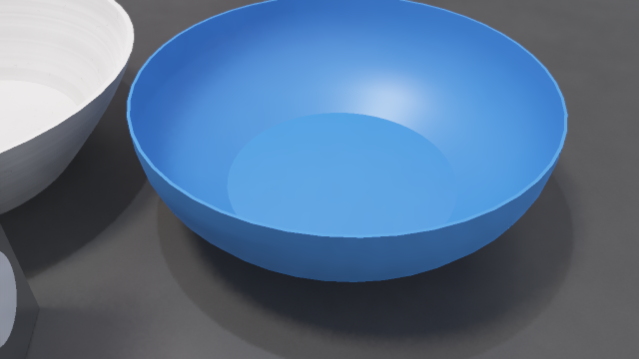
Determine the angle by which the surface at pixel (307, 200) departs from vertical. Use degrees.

90

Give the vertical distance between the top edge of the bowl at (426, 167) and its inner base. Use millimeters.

47

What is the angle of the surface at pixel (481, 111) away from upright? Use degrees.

41

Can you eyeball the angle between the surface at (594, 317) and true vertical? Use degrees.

90

